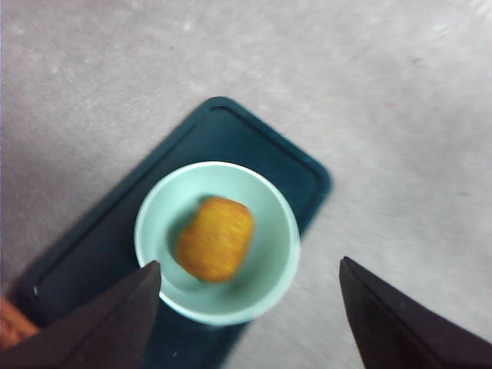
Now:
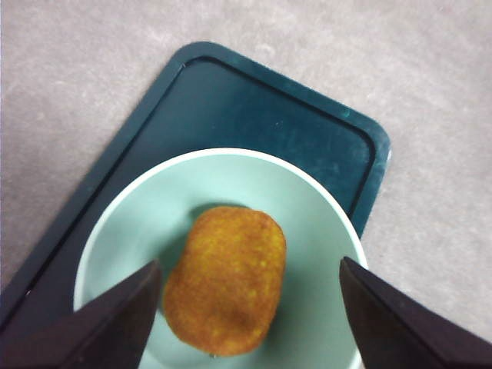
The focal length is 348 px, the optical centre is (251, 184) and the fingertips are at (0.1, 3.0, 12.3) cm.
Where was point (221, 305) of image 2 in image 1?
[212, 249]
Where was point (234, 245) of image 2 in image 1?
[224, 218]
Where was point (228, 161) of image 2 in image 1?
[228, 171]
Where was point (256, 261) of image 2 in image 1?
[235, 229]
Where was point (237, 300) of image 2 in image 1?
[221, 248]
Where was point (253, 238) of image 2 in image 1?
[235, 217]
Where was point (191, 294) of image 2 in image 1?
[195, 240]
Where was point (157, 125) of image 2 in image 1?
[186, 143]
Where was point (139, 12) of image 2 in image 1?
[186, 69]
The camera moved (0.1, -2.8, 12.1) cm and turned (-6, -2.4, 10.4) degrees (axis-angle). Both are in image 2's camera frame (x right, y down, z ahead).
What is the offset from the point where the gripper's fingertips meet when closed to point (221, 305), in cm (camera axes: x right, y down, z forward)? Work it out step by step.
In image 1: (212, 249)
Lens distortion: small
With the camera's turn undone = (212, 249) rotated by (6, 2.4, -10.4) degrees = (236, 216)
Parallax in y = 216 - 305 = -89 px
Pixels from centre = 216 - 184 = 32 px
Depth = (focal length · move down - pixels from centre · move ahead) / parallax = (348 · (-2.8) - 32 · 12.1) / (-89) = (-974.4 - 387.2) / (-89) = -1361.6 / (-89) = 15.3 cm
Right of the camera = (x - centre x) · depth / focal length = (221 - 251) · 15.3 / 348 = -1.3 cm
Down from the camera = (y - centre y) · depth / focal length = (305 - 184) · 15.3 / 348 = 5.3 cm
Offset = (right, down, depth) - fingertips = (-1.3, 5.3, 15.3) - (0.1, 3.0, 12.3) = (-1.4, 2.3, 3.0) cm
If I closed now, would that point be between the fingertips? no
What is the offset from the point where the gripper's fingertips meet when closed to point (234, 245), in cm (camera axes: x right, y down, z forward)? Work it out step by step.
In image 1: (224, 218)
Lens distortion: small
With the camera's turn undone = (224, 218) rotated by (6, 2.4, -10.4) degrees = (242, 185)
Parallax in y = 185 - 245 = -60 px
Pixels from centre = 185 - 184 = 1 px
Depth = (focal length · move down - pixels from centre · move ahead) / parallax = (348 · (-2.8) - 1 · 12.1) / (-60) = (-974.4 - 12.1) / (-60) = -986.5 / (-60) = 16.4 cm
Right of the camera = (x - centre x) · depth / focal length = (234 - 251) · 16.4 / 348 = -0.8 cm
Down from the camera = (y - centre y) · depth / focal length = (245 - 184) · 16.4 / 348 = 2.9 cm
Offset = (right, down, depth) - fingertips = (-0.8, 2.9, 16.4) - (0.1, 3.0, 12.3) = (-0.9, -0.1, 4.1) cm
If I closed now, would that point be between the fingertips? no
